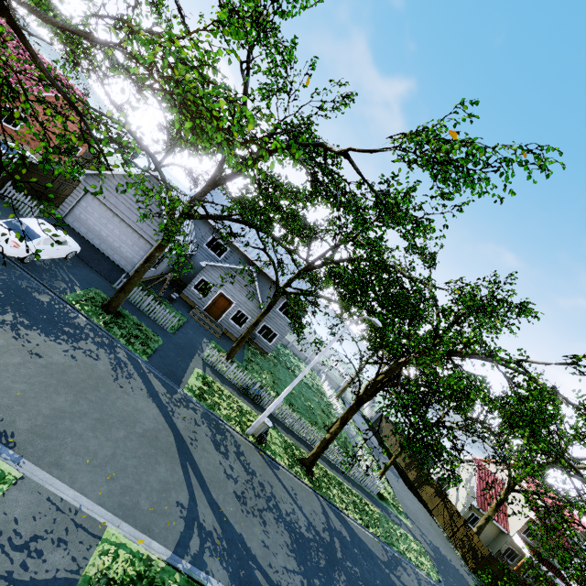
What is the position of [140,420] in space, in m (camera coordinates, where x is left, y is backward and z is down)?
(5.51, -10.59, 4.62)

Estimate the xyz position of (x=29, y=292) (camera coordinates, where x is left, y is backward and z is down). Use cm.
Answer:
(1054, -1173, -2)

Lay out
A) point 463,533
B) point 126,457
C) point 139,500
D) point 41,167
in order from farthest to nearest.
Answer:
point 463,533 > point 126,457 > point 139,500 > point 41,167

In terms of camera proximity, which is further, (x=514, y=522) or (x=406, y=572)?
(x=514, y=522)

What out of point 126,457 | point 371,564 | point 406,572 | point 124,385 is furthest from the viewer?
point 406,572

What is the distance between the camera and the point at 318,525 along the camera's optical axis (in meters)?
13.5

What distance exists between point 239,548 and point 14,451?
701 cm

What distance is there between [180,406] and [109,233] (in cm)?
1225

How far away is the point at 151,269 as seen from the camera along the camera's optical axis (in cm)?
2020

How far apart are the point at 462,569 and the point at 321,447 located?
1793 centimetres

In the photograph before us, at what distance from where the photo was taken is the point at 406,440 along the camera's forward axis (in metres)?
11.2

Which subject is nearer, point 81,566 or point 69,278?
point 81,566

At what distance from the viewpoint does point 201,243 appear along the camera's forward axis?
26719mm

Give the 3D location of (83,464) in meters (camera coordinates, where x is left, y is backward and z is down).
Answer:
(5.63, -7.88, 4.62)

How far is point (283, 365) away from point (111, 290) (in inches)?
744

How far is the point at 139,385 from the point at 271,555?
7.89m

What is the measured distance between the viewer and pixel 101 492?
7.63m

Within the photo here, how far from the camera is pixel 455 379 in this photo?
9.58 metres

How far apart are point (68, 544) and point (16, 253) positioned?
1133 centimetres

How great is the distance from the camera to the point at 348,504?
17.1 meters

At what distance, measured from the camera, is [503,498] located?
26312mm

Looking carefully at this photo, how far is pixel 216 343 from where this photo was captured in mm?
21828

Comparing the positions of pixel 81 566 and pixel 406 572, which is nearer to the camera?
pixel 81 566
